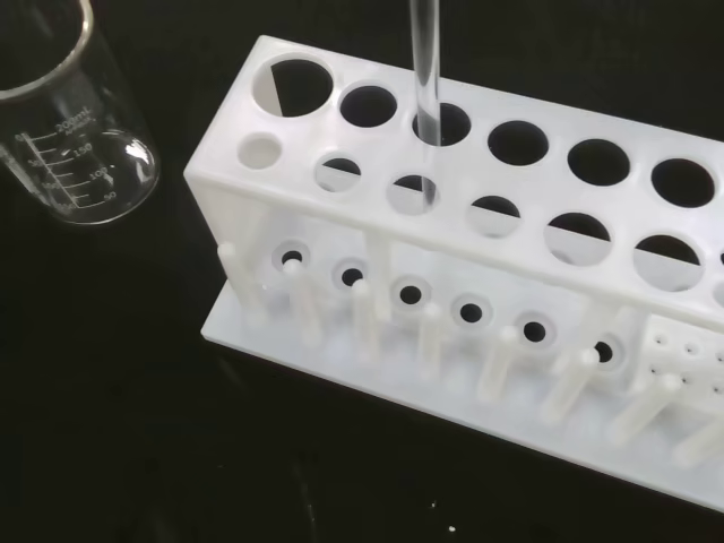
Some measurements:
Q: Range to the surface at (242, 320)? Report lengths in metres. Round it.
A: The depth is 0.31 metres.
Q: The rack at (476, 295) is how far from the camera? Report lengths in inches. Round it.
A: About 12 inches from the camera.
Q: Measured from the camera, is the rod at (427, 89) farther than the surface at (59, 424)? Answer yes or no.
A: no
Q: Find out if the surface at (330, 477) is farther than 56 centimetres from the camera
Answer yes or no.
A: no
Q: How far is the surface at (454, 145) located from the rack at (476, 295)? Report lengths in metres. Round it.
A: Approximately 0.09 metres.
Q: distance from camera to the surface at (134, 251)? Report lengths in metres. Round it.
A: 0.34 metres from the camera.
